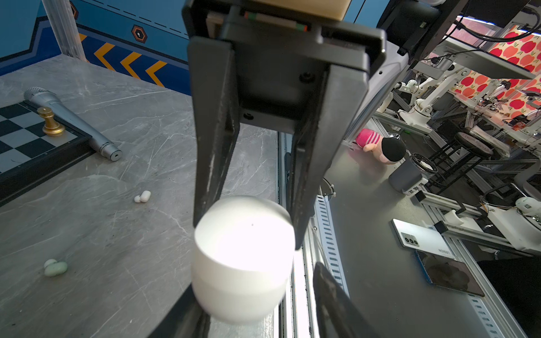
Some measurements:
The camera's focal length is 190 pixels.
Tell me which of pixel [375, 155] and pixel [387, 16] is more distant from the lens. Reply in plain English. I'd go with pixel [375, 155].
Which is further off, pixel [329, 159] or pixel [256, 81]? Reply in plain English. I'd go with pixel [256, 81].
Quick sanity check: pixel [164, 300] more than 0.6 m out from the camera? Nope.
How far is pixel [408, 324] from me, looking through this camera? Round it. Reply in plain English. 0.36 m.
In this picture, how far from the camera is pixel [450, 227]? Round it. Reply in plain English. About 0.57 m.
